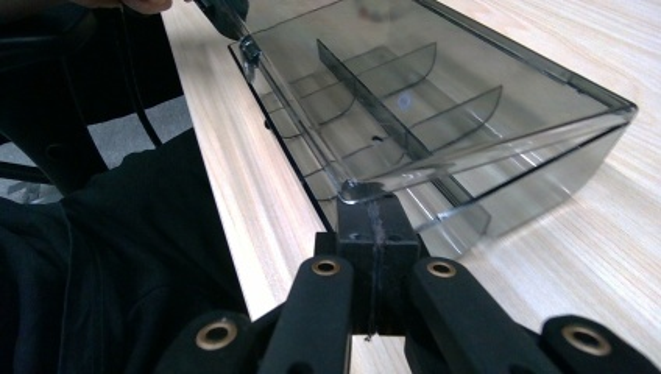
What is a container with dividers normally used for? It is normally used for storing and sorting small items.
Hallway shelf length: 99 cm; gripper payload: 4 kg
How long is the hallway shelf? 99 cm
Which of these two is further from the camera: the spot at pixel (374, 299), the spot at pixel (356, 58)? spot at pixel (356, 58)
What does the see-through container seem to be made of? It seems to be made of tinted, transparent plastic.
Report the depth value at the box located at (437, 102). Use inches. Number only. 8.6
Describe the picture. A black gripper is at the edge of a clear, grey-tinted box with dividers on a light wood-grain table, with dark fabric and part of a hand to the left.
